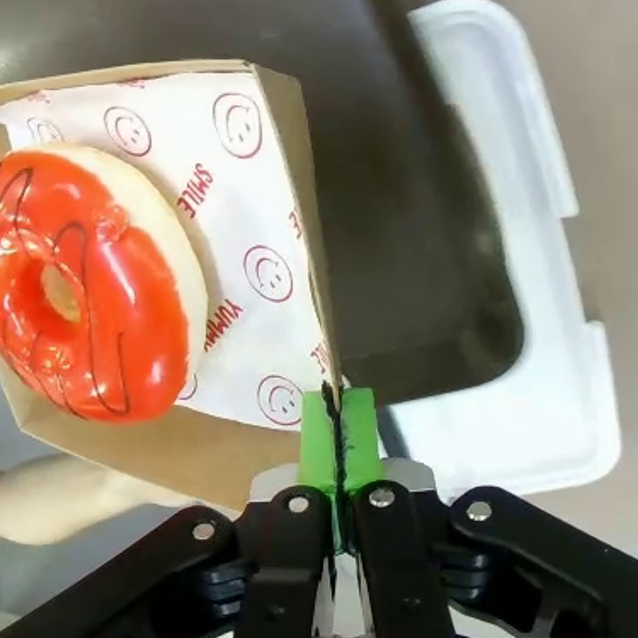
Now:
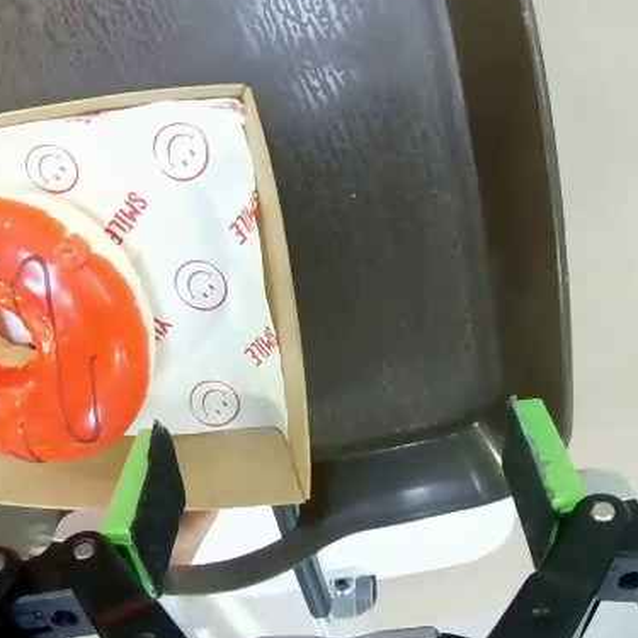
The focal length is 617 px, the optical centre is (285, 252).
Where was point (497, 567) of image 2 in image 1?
[614, 494]
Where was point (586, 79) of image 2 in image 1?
out of view
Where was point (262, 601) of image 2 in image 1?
hidden
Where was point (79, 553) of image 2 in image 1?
on the gripper
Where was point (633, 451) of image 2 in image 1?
out of view
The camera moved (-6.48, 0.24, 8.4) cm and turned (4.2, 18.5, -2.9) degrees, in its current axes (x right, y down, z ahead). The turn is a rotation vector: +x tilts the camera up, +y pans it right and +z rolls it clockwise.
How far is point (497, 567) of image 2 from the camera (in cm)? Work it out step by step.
Same point in image 1: (614, 494)
Lens distortion: too large to triangulate
Estimated depth ~ 52.8 cm
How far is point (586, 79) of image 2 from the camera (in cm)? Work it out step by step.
Same point in image 1: out of view, so can't triangulate
Estimated depth ~ 37.4 cm
